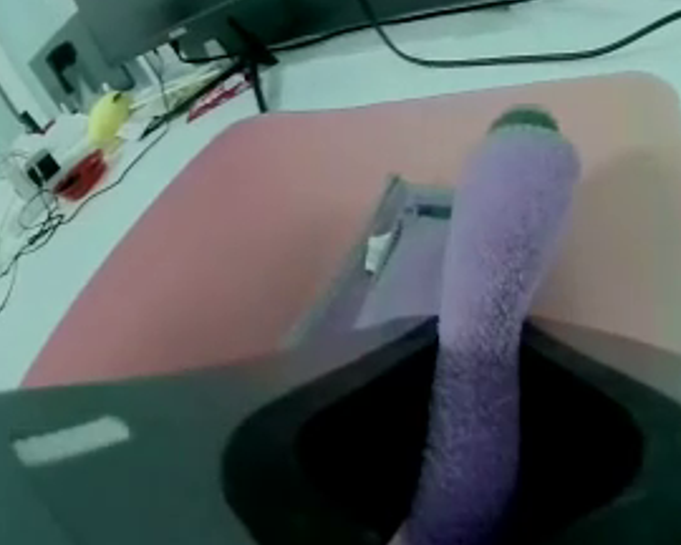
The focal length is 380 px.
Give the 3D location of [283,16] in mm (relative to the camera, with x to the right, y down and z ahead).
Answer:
(-117, -389, 542)

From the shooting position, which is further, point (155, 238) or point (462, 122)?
point (155, 238)

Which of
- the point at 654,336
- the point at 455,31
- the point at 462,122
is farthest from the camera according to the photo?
the point at 455,31

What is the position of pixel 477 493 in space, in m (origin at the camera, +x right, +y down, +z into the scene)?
(0.031, 0.059, 0.097)

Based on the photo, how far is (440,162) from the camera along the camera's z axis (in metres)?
0.235

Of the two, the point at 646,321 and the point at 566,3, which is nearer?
the point at 646,321

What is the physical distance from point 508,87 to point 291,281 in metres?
0.207

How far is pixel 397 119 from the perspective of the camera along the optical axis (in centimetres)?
29.1

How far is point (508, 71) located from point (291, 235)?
213 mm

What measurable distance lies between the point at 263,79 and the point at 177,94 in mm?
194

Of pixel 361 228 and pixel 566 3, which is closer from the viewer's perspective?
pixel 361 228

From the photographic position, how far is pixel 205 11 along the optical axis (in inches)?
15.63

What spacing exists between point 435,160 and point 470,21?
0.248 meters

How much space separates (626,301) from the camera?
0.429 feet

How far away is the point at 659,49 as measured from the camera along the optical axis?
18.1 centimetres

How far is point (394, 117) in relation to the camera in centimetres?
29.4

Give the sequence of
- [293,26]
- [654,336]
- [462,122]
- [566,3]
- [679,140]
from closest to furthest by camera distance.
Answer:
[654,336] → [679,140] → [462,122] → [566,3] → [293,26]

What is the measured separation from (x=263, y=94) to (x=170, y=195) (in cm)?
18.5

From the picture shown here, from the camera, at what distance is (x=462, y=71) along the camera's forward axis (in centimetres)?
29.4

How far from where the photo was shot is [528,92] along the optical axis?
0.230m

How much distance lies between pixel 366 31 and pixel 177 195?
32.7cm

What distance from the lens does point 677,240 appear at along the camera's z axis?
127 millimetres

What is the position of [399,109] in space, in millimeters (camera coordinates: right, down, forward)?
(44, -132, 298)
